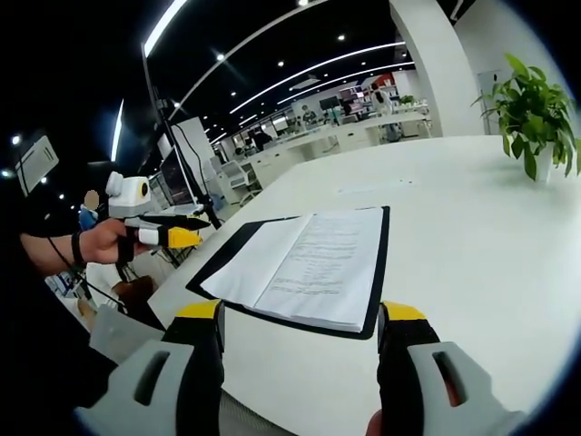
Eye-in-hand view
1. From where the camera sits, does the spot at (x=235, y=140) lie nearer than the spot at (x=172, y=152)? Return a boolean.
False
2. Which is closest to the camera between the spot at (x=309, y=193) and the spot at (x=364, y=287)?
spot at (x=364, y=287)
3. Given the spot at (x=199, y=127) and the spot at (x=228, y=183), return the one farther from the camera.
spot at (x=199, y=127)
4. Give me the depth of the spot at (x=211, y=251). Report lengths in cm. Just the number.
58.9
